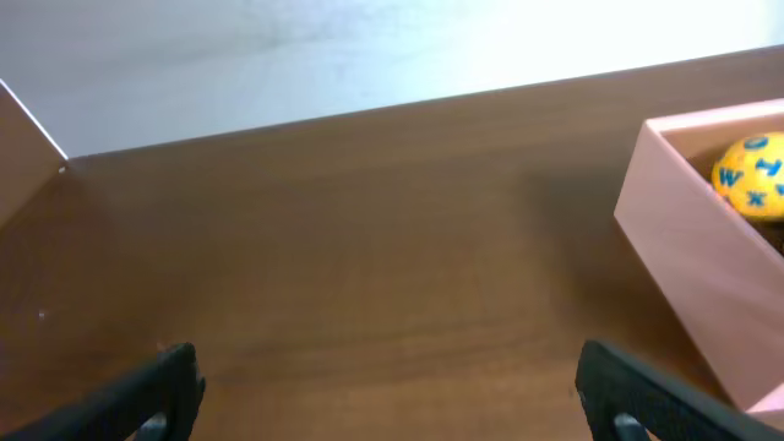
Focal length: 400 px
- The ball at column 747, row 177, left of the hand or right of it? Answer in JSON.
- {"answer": "right"}
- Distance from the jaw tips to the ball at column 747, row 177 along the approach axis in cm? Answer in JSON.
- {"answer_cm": 20.3}
